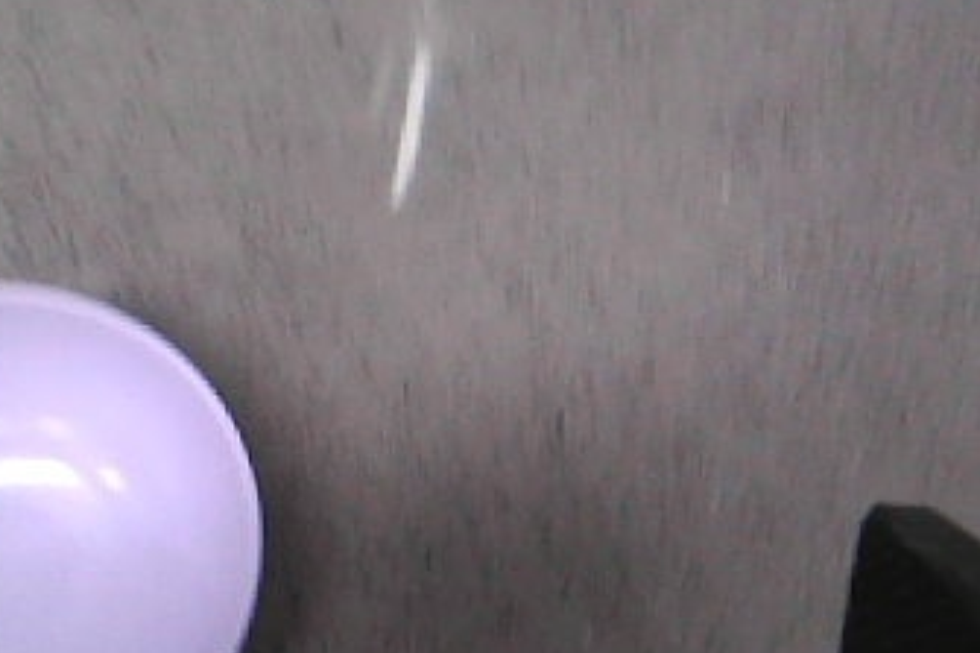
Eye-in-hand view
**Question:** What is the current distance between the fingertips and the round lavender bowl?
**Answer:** 289 mm.

